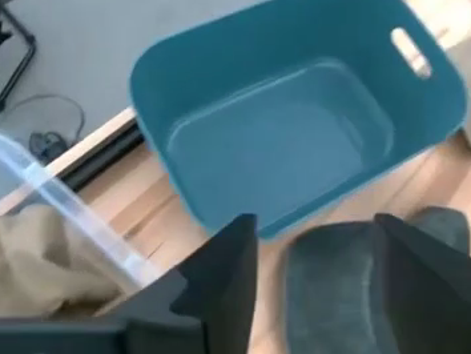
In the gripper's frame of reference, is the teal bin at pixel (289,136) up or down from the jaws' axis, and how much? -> Down: 7.9 centimeters.
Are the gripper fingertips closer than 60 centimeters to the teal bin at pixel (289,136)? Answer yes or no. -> Yes.
